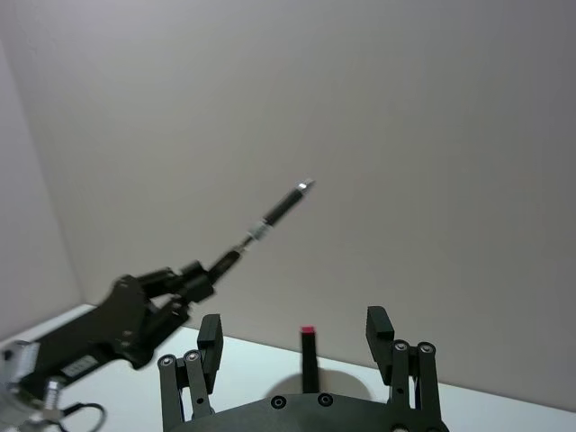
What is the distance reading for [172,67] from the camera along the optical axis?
0.549 meters

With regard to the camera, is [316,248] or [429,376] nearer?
[429,376]

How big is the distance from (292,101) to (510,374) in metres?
0.454

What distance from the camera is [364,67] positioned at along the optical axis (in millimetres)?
414

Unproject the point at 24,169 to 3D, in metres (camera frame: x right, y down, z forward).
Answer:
(-0.641, -0.115, 0.862)

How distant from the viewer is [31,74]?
75.7 centimetres

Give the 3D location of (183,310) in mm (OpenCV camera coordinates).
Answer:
(-83, 75, 285)

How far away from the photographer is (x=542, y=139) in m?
0.359

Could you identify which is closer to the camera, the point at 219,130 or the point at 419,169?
the point at 419,169

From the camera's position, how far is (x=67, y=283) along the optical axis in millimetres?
949

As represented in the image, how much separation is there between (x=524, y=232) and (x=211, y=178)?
1.453ft

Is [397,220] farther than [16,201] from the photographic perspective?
No

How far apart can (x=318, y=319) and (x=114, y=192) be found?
1.606 ft

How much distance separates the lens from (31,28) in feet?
2.322

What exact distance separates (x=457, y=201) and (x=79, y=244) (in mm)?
863

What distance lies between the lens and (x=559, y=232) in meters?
0.376

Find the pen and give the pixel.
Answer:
(270, 216)

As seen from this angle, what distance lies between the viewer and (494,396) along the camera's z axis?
45.9cm
